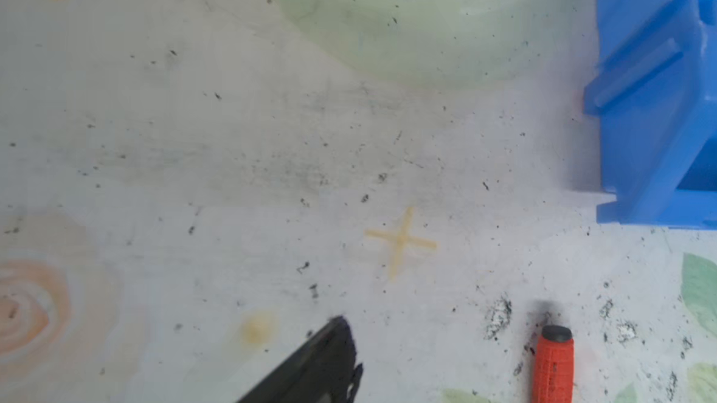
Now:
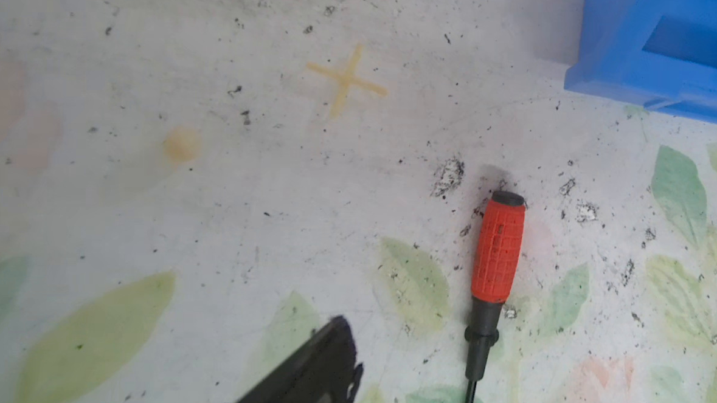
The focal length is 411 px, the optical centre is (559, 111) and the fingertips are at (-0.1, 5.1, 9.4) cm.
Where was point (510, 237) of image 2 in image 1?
[564, 374]
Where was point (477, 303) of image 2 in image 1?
out of view
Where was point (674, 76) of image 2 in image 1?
[697, 207]
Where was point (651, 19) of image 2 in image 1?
[678, 177]
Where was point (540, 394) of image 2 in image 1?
out of view
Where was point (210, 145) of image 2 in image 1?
[283, 324]
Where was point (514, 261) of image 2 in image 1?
[569, 396]
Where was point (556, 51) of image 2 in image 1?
[581, 180]
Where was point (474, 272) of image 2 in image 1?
out of view
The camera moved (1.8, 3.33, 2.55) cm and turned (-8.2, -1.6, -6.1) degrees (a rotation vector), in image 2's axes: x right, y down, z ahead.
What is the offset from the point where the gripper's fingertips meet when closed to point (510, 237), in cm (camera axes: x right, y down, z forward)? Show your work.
Match in image 1: (564, 374)
Lens distortion: small, but non-square pixels can throw off triangulation
Depth ≈ 17.4 cm
Right of the camera ≈ -2.1 cm
Down from the camera ≈ 5.0 cm
Offset = (right, down, depth) - fingertips = (-2.1, 5.0, 17.4) - (-0.1, 5.1, 9.4) = (-2.0, -0.1, 8.0) cm
Between the fingers? no
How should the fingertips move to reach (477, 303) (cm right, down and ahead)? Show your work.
Match in image 1: out of view, so can't triangulate
Depth ≈ 17.5 cm
Right of the camera ≈ -3.5 cm
Down from the camera ≈ 7.7 cm
Offset = (right, down, depth) - fingertips = (-3.5, 7.7, 17.5) - (-0.1, 5.1, 9.4) = (-3.4, 2.6, 8.1) cm
Between the fingers? no
